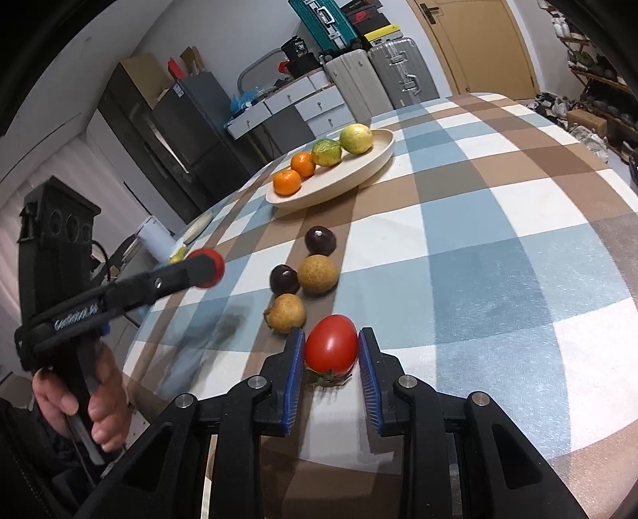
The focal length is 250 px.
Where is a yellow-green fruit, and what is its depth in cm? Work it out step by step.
Position in the image: (318, 274)
Opposite edges: (307, 257), (327, 291)
Size in pixels = sqrt((327 - 307)**2 + (291 - 257)**2) = 39 px
Actual size ~ 2.7 cm
Distance from the camera = focal length * actual size / size in pixels = 250 * 2.7 / 39 = 17.3 cm
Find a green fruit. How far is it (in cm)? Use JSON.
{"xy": [326, 150], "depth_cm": 32.1}
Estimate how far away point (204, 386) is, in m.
0.172
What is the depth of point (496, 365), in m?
0.089
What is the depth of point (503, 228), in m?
0.134
